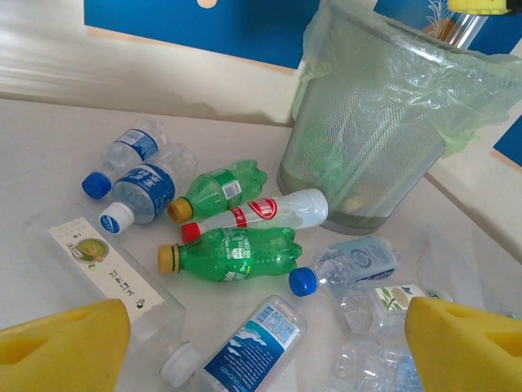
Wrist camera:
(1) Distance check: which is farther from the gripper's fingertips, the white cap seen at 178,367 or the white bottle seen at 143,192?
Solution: the white bottle
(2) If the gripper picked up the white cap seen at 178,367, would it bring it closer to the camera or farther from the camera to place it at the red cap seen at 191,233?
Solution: farther
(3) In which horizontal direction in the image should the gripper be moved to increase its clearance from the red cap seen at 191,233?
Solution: right
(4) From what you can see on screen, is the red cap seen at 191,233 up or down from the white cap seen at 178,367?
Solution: up
